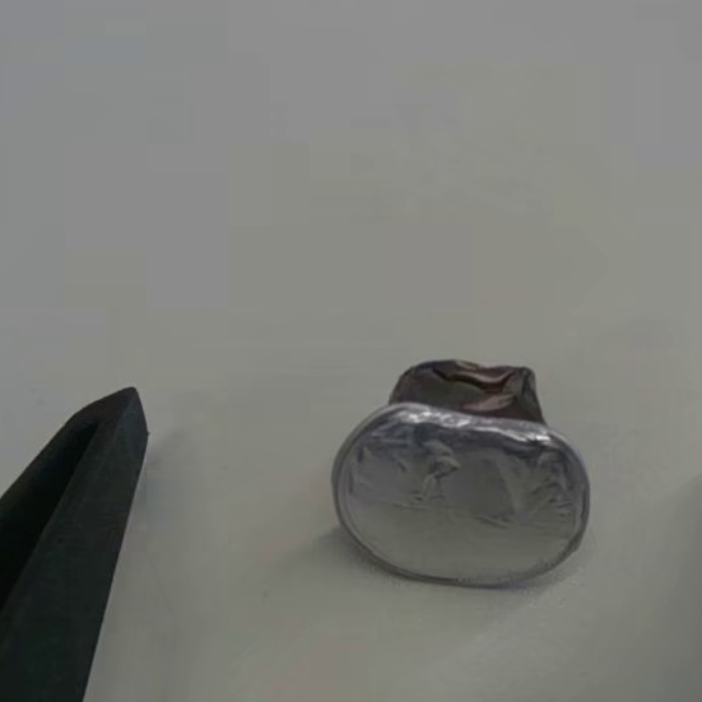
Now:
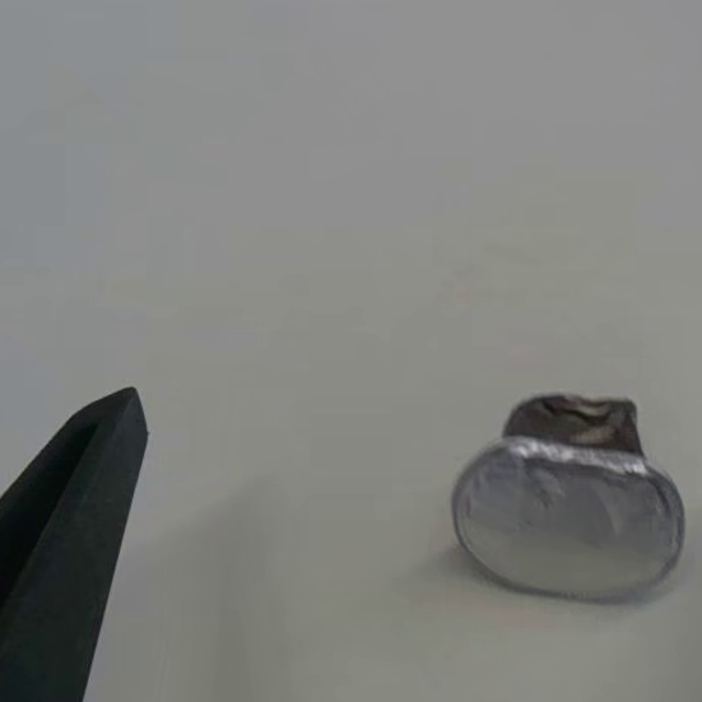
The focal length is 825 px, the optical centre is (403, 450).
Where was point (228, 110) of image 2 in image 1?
[80, 39]
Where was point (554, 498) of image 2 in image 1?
[448, 471]
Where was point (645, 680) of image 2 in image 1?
[543, 671]
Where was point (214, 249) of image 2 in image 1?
[61, 193]
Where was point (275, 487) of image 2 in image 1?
hidden
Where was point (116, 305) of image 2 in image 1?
out of view
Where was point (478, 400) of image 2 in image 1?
[362, 368]
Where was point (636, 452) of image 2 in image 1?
[537, 421]
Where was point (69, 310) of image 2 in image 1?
out of view
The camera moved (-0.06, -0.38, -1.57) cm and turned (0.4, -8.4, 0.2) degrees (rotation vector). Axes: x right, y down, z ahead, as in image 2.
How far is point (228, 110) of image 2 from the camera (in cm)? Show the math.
Same point in image 1: (80, 39)
Lens distortion: small
Without the rotation = (80, 39) rotated by (-0.4, 8.4, -0.2) degrees = (212, 65)
Disparity in y = 65 − 110 = -45 px
Pixels from centre = 65 − 450 = -385 px
Depth = (focal length × move down − pixels from centre × move ahead) / disparity = (825 × (-0.38) − (-385) × (-1.57)) / (-45) = (-313.5 − 604.45) / (-45) = -917.95 / (-45) = 20.4 cm
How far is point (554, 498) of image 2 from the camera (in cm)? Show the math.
Same point in image 1: (448, 471)
Lens distortion: small
Without the rotation = (448, 471) rotated by (-0.4, 8.4, -0.2) degrees = (571, 477)
Disparity in y = 477 − 498 = -21 px
Pixels from centre = 477 − 450 = 27 px
Depth = (focal length × move down − pixels from centre × move ahead) / disparity = (825 × (-0.38) − 27 × (-1.57)) / (-21) = (-313.5 − (-42.39)) / (-21) = -271.11 / (-21) = 12.9 cm
